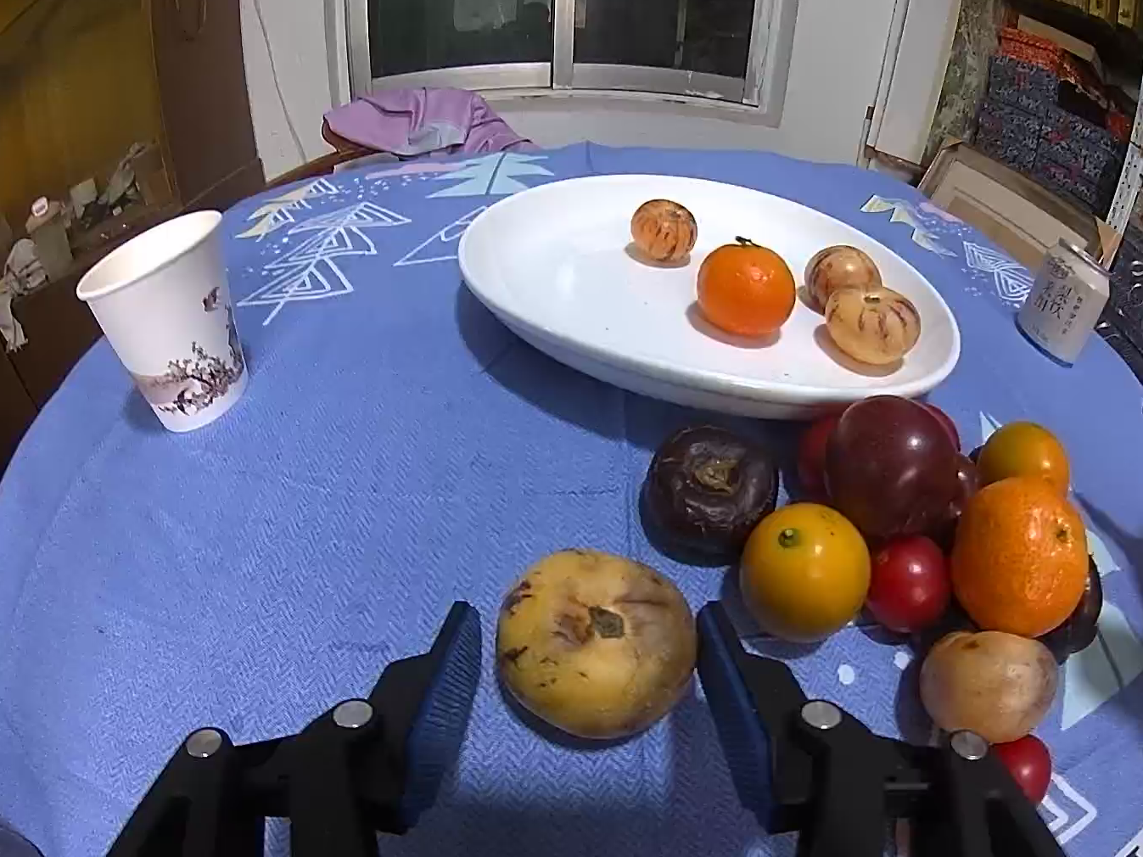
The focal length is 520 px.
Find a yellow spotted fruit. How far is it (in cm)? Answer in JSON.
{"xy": [596, 642], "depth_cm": 10.2}
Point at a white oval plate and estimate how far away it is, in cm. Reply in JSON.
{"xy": [562, 284], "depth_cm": 25.1}
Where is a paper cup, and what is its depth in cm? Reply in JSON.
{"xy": [167, 322], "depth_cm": 14.9}
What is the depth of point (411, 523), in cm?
16.1
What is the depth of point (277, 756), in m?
0.068
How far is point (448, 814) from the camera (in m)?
0.104
